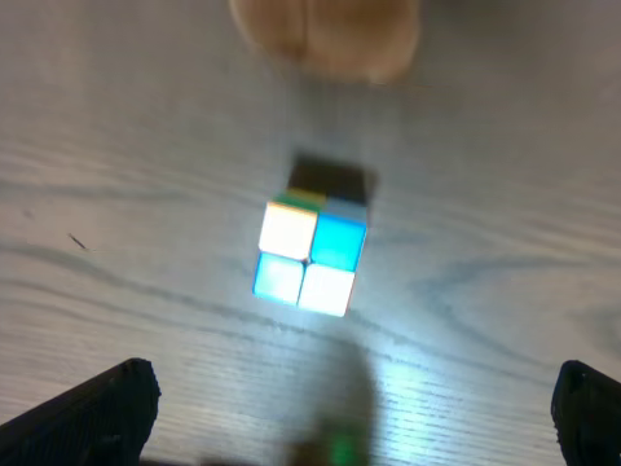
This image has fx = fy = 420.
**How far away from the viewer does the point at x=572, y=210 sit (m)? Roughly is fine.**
0.23 m.

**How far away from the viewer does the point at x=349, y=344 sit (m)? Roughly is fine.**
0.28 m.

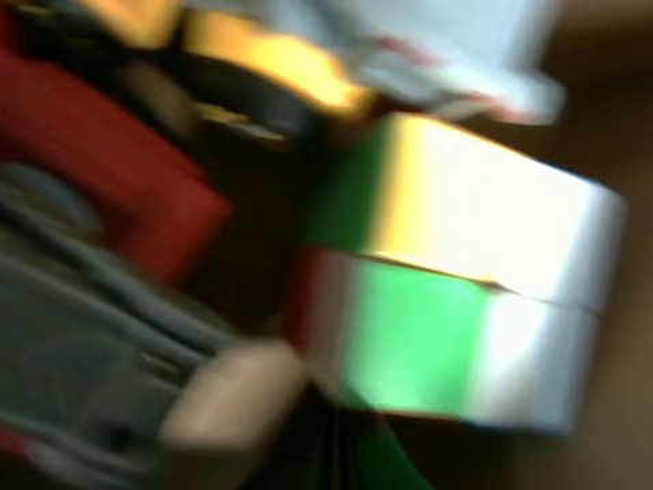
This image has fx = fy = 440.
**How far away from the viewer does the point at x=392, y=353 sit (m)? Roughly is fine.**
0.07 m.

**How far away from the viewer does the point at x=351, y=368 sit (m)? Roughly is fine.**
0.07 m.

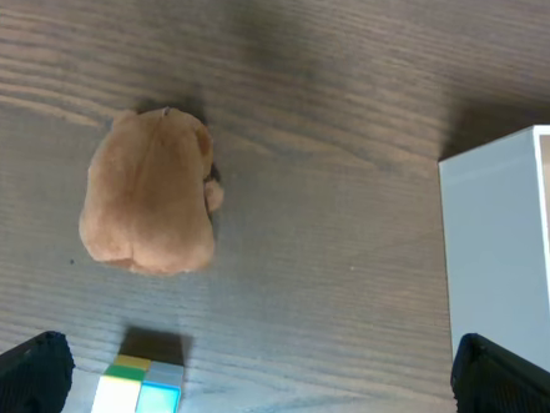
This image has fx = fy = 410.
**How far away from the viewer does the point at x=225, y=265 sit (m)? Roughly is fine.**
0.31 m.

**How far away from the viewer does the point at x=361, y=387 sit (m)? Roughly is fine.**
0.32 m.

